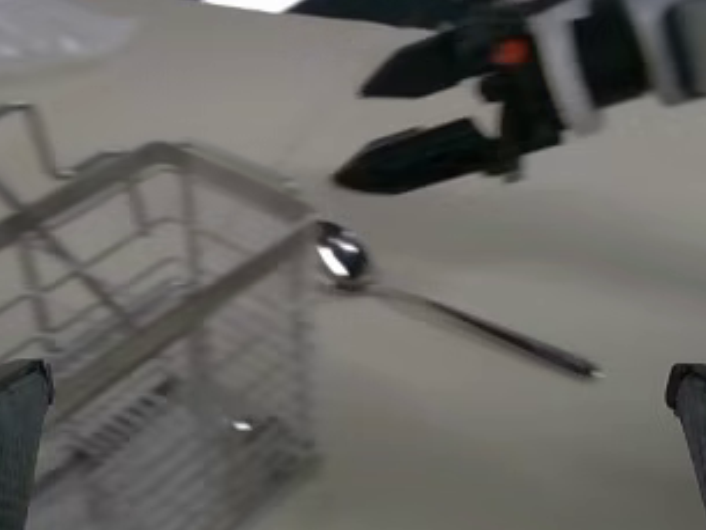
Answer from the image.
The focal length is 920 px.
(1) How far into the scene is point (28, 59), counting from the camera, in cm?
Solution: About 71cm.
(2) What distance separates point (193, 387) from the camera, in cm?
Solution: Looks like 35cm.
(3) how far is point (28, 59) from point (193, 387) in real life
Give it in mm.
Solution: That's roughly 464mm.
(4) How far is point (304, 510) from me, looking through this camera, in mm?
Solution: 371mm, roughly.
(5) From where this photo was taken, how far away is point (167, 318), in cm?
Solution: The depth is 27cm.
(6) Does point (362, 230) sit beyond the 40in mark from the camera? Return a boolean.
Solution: False
